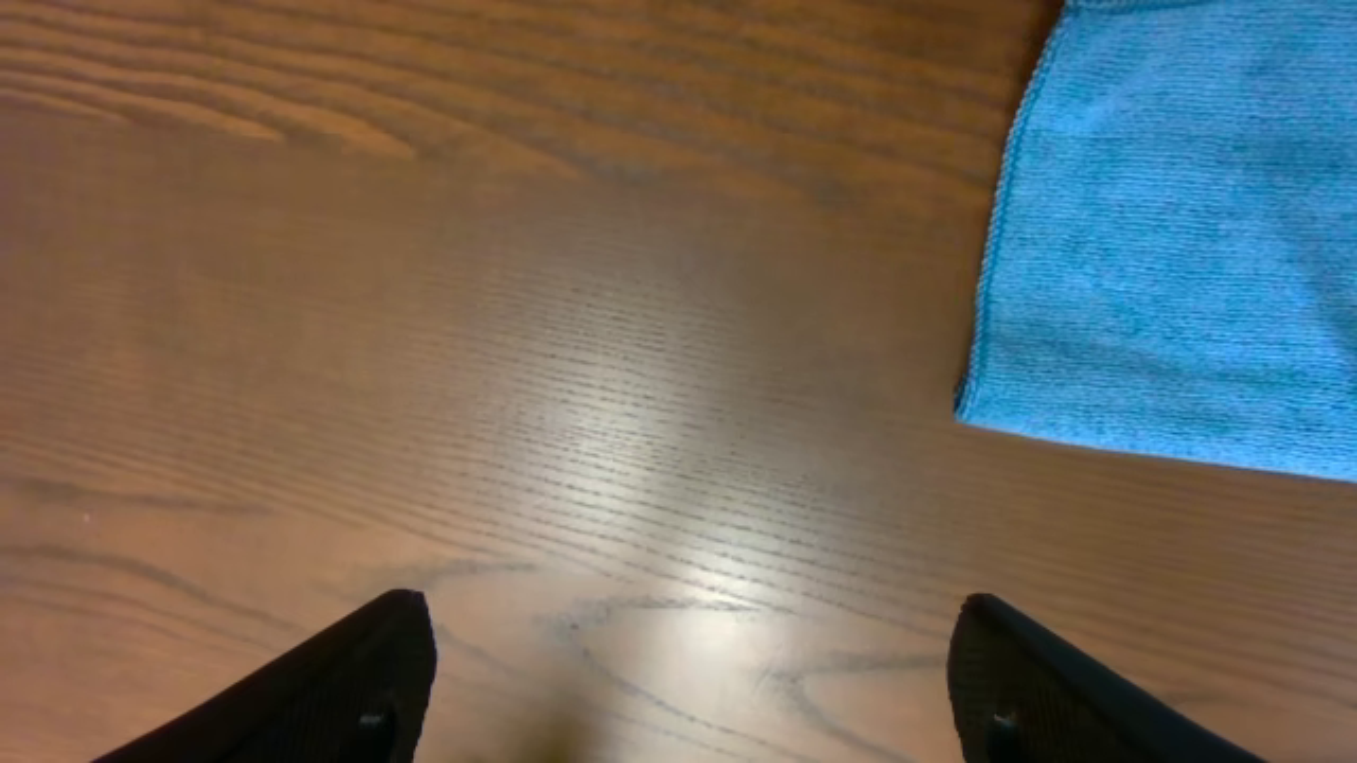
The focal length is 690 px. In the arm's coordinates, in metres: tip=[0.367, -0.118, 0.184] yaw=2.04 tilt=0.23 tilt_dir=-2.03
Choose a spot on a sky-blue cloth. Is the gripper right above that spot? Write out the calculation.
Sky-blue cloth: at (1167, 348)
Where the gripper would land: (748, 339)
Offset right in the picture: about 0.153 m
Offset up in the picture: about 0.005 m
Picture right, in the arm's axes = (cos(yaw), sin(yaw)) = (cos(2.04), sin(2.04)) = (-0.452, 0.892)
Picture up, in the arm's axes = (-sin(yaw), cos(yaw)) = (-0.892, -0.452)
Move = offset right * picture right + offset up * picture up = 0.153 * (-0.452, 0.892) + 0.005 * (-0.892, -0.452) = (-0.074, 0.134) m
New position = tip + move = (0.367, -0.118) + (-0.074, 0.134) = (0.293, 0.016) m
Length of the move = sqrt((-0.074)^2 + 0.134^2) = 0.153 m
Lined up (within 0.02 m)? 0.153 >= 0.02, so no
